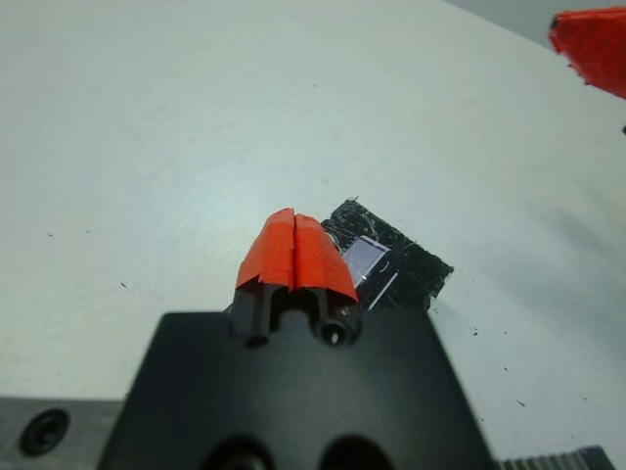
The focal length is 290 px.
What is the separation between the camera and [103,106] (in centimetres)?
17.3

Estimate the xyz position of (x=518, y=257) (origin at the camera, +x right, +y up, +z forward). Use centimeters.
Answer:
(13.9, -0.6, 18.2)

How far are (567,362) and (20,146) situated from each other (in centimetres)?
29.7

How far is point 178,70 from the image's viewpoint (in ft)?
0.684

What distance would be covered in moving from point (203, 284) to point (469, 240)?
158 millimetres

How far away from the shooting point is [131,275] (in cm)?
12.4

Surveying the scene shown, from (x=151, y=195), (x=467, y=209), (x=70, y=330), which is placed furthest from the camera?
(x=467, y=209)

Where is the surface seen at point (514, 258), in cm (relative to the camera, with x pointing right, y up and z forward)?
(13.5, -0.7, 18.0)

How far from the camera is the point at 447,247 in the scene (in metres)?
0.174

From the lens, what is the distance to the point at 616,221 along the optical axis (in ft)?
0.750

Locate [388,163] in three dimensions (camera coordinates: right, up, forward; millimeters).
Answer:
(66, 59, 207)

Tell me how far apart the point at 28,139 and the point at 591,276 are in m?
0.338

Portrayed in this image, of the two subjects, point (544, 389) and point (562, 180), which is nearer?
point (544, 389)

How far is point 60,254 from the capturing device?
122mm

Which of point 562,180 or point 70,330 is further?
point 562,180

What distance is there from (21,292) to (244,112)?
6.22 inches

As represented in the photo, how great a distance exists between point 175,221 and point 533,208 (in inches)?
9.62

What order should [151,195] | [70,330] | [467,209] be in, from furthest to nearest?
[467,209]
[151,195]
[70,330]

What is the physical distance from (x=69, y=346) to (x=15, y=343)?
1.9 cm

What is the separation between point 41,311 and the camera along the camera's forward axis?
0.361 ft

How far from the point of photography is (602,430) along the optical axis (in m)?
0.126

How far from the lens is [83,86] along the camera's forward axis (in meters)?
0.179
